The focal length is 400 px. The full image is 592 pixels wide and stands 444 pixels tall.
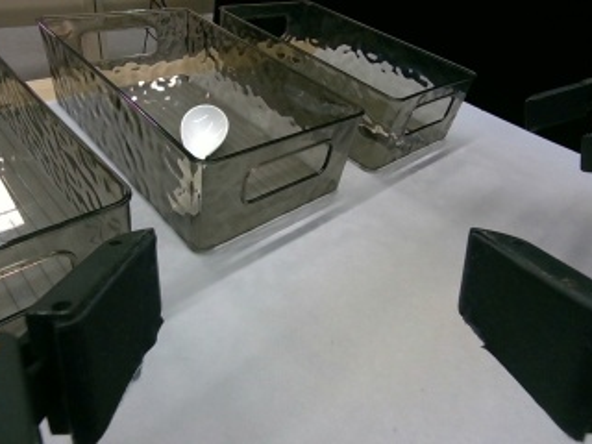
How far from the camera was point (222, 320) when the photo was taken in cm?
23.8

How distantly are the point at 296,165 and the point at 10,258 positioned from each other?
0.827 feet

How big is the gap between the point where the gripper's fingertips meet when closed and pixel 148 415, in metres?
0.138

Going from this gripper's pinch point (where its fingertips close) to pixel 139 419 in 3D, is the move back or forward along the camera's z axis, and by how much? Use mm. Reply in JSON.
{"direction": "forward", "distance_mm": 75}

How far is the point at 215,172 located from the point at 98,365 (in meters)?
0.176

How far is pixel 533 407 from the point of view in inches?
9.20

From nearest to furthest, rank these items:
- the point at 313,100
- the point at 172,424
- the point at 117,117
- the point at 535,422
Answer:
the point at 172,424 → the point at 535,422 → the point at 117,117 → the point at 313,100

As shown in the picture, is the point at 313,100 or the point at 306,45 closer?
the point at 313,100

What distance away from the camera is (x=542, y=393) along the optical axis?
74 mm

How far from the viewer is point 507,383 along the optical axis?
0.796 feet

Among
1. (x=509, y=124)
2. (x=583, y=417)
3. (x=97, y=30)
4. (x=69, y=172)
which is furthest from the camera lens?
(x=509, y=124)

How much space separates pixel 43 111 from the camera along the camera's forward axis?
24.4cm

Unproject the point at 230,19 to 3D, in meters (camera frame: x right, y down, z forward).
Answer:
(-0.075, -0.231, 0.453)

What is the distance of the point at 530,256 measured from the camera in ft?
0.259

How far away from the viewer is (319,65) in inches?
15.09

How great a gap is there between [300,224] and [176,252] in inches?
3.87

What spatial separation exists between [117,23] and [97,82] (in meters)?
0.143

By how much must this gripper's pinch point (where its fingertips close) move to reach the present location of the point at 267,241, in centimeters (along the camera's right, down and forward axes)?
(-2.6, 0.7, 18.2)

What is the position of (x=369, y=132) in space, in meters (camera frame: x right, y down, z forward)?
(0.067, -0.082, 0.372)

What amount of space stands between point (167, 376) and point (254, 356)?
4.8cm

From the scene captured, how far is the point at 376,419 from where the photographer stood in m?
0.212

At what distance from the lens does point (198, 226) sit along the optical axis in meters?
0.257

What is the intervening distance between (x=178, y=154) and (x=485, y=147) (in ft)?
1.263

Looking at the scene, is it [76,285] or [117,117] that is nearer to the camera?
[76,285]

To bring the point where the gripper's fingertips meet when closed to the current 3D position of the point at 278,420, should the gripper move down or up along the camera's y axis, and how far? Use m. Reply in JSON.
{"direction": "down", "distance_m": 0.093}

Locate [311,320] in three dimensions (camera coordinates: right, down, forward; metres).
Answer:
(0.009, 0.061, 0.250)
